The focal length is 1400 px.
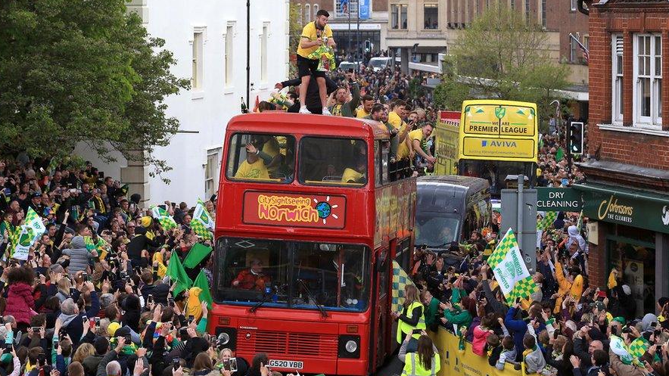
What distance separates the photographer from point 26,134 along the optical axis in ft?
89.3

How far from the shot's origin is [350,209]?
19.2 metres

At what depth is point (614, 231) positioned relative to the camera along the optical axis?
25.1m

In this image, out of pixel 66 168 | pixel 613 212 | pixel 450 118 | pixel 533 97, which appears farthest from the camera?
pixel 533 97

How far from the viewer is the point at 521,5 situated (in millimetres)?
72015

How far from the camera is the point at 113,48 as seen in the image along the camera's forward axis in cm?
2868

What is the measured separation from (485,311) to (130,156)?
16142 mm

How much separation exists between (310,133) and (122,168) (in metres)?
17.8

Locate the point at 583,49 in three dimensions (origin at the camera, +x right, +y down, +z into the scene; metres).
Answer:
(8.06, -4.48, 45.16)

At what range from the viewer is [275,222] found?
1930cm

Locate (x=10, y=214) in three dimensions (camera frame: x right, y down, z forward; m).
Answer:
(-5.38, 0.44, 23.22)

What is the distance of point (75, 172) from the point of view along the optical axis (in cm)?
3003

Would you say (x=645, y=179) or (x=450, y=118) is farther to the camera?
(x=450, y=118)

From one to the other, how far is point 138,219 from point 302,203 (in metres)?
10.5

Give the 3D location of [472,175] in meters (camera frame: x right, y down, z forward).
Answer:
(3.82, -0.33, 38.63)

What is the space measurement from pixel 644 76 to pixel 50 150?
11758mm

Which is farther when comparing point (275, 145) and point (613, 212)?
point (613, 212)

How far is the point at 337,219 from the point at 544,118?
40.5 meters

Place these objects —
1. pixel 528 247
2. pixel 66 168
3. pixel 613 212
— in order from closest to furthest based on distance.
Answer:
pixel 528 247 < pixel 613 212 < pixel 66 168

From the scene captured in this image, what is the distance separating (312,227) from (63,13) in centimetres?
1101

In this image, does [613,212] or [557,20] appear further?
[557,20]

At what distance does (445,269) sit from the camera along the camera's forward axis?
87.3 ft

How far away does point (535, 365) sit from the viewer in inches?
649
